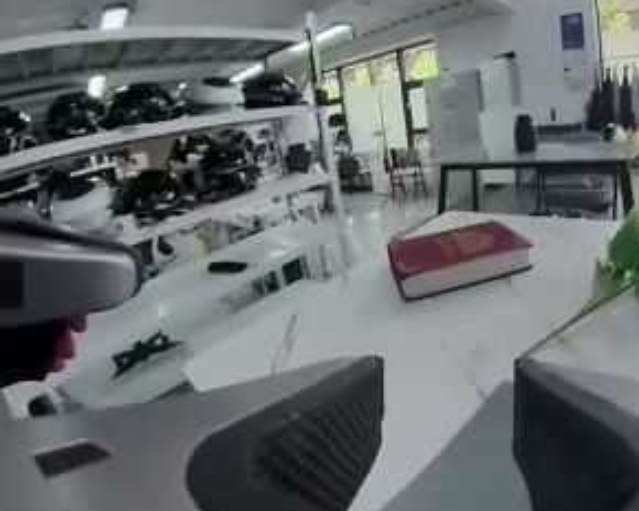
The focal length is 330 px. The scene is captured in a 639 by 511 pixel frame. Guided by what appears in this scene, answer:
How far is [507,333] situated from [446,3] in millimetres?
4977

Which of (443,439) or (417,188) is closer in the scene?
(443,439)

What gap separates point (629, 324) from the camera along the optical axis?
28.7cm

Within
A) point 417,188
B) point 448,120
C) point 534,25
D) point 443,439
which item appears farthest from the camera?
point 417,188

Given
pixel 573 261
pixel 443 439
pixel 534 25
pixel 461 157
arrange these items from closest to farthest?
pixel 443 439 → pixel 573 261 → pixel 461 157 → pixel 534 25

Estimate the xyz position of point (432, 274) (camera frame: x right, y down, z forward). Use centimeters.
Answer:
(16.5, 3.2, 48.2)

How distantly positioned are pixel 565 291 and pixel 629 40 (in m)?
4.528

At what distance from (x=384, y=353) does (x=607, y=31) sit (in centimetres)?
476.0

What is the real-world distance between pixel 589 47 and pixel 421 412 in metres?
4.531

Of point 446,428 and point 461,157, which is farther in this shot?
point 461,157

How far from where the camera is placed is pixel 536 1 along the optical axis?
2.781 m

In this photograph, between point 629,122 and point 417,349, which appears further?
point 629,122

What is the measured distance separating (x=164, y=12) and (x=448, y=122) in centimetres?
374.4

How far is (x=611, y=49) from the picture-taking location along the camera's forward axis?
246.9 cm

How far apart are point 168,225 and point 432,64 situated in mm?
4694

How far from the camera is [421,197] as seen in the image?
4858mm

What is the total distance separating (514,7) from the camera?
300.9cm

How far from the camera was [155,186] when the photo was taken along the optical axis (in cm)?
167.2

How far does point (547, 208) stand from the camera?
5.673ft

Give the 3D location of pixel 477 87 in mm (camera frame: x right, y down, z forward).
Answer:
(1939, -2202, 3627)

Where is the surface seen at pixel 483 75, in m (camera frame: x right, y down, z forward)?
(1.984, -2.315, 3.501)

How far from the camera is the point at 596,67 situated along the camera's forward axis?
2.579m

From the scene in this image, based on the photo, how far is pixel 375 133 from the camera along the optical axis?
5.679 metres
